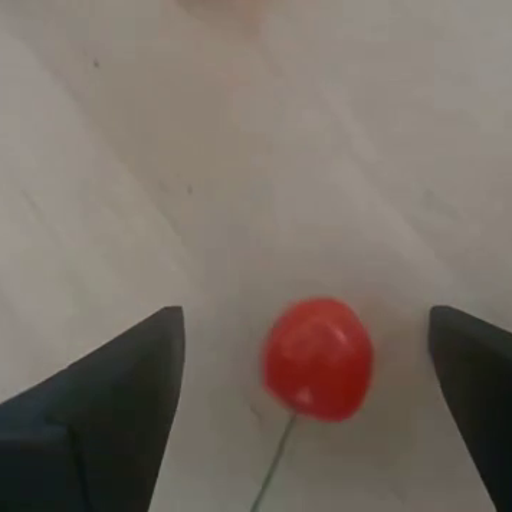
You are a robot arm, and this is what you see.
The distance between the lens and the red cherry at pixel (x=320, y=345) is 10 cm.
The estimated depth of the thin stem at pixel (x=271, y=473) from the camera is 11 cm.
